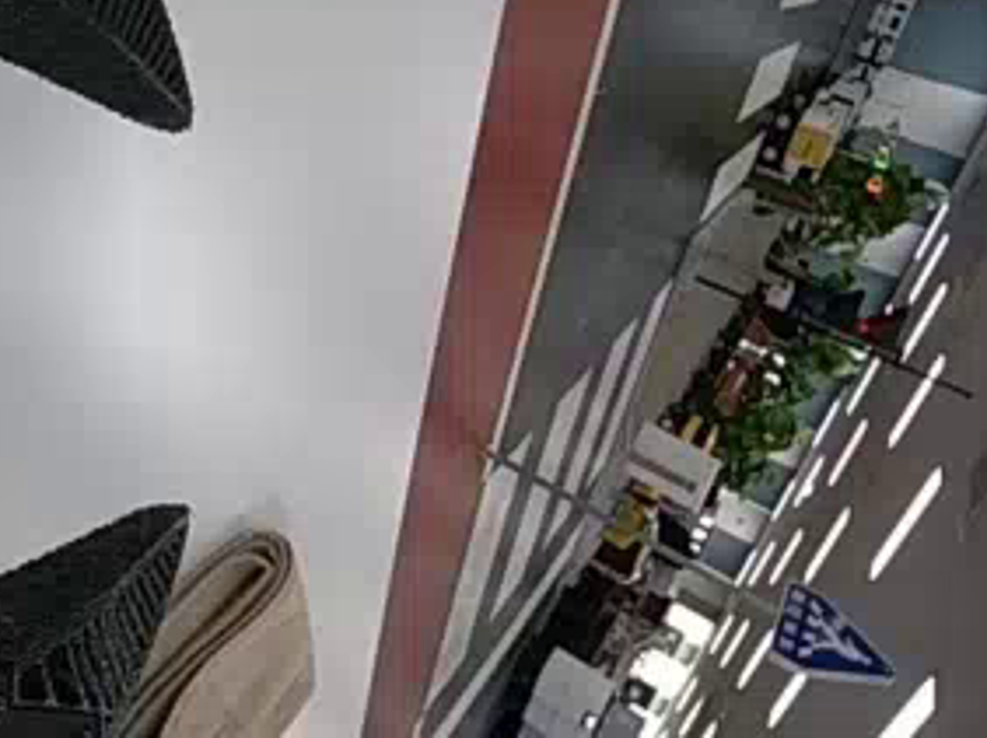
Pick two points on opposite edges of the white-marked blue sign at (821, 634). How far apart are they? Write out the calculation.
Actual size: about 43.8 cm
Edge pixels: (777, 623), (875, 648)
Apparent size = sqrt((875 - 777)^2 + (648 - 623)^2) = 101 px
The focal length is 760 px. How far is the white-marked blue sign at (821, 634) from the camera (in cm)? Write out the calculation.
Depth = focal length * actual size / apparent size = 760 * 43.8 / 101 = 329.6 cm
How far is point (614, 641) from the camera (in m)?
10.062
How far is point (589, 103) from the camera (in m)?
3.112
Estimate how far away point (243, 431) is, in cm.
44.2
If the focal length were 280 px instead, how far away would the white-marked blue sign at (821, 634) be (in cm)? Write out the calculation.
Depth = focal length * actual size / apparent size = 280 * 43.8 / 101 = 121.4 cm
